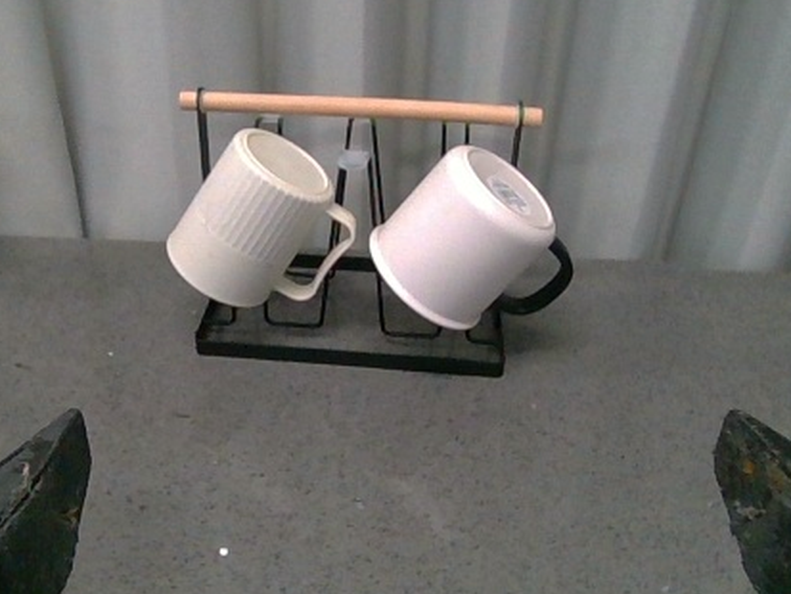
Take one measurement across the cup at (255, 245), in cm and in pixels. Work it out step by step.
True size ≈ 11.5 cm
Edges: (218, 301), (313, 159)
Size in the image = √((313 − 218)² + (301 − 159)²) = 171 px
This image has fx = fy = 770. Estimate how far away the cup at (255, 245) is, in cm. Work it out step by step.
Depth = focal length × true size ÷ size in the image = 770 × 11.5 ÷ 171 = 51.8 cm
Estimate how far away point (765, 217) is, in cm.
65.8
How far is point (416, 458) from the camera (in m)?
0.47
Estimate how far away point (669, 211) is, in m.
0.69
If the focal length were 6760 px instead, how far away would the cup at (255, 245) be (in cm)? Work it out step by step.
Depth = focal length × true size ÷ size in the image = 6760 × 11.5 ÷ 171 = 454.6 cm
